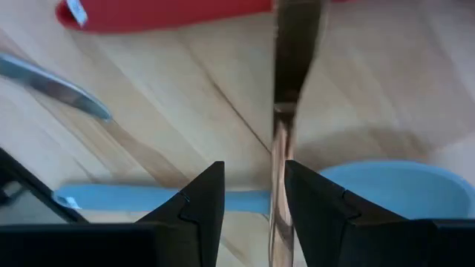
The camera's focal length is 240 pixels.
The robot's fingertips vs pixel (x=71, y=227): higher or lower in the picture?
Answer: The robot's fingertips are higher in the picture.
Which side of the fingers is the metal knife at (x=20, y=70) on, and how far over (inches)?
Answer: 5.8 in left, roughly.
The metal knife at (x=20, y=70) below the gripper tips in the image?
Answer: No.
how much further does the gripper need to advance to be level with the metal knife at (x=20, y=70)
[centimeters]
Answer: About 6.0 cm along the axis.
